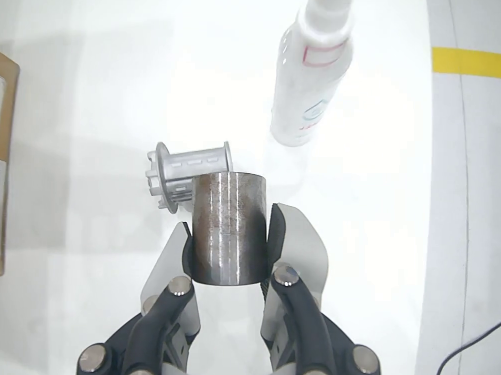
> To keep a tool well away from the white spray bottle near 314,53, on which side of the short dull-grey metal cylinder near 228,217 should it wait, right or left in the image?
Left.
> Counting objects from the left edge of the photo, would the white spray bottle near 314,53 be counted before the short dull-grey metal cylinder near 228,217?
No.
